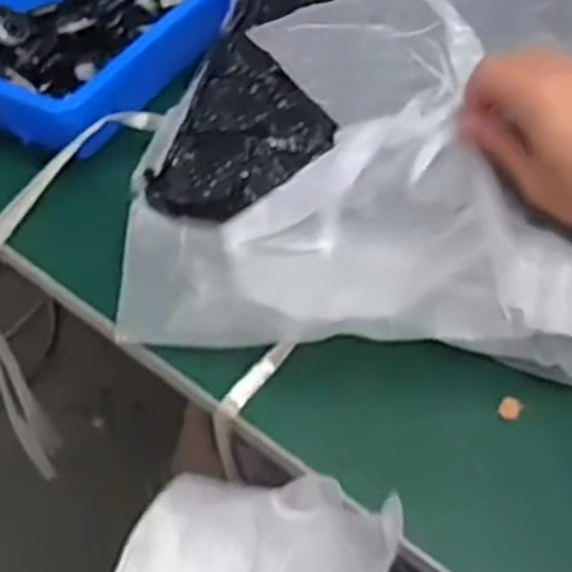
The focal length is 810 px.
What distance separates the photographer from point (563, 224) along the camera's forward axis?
0.41 metres

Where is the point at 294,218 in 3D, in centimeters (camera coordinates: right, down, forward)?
(0.5, -3.7, 42.9)

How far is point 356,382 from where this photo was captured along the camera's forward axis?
1.516 feet

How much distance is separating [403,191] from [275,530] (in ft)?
0.59

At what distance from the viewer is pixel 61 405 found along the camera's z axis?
50.41 inches

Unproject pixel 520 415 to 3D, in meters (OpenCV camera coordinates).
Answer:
(0.125, 0.067, 0.441)

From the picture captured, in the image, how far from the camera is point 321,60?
1.733ft

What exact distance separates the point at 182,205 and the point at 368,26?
0.19 m

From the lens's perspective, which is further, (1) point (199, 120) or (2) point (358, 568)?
(1) point (199, 120)

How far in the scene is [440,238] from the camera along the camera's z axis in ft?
1.40

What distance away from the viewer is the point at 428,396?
451 mm

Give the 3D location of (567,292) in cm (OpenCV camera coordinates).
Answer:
(14.1, 0.2, 40.5)

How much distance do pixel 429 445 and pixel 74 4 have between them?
18.71 inches

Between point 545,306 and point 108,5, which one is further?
point 108,5

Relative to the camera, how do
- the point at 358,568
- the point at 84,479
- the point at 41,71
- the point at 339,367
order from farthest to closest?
1. the point at 84,479
2. the point at 41,71
3. the point at 339,367
4. the point at 358,568

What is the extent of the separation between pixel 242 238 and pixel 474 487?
174 millimetres

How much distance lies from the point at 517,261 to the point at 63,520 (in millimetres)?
1035

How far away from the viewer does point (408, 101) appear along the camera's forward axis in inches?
19.32

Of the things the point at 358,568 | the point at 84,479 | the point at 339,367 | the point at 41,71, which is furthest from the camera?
the point at 84,479

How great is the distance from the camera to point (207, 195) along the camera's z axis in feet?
1.53

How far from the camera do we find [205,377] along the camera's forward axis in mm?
476

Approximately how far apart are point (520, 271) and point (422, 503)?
0.424 feet

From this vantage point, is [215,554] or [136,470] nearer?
[215,554]
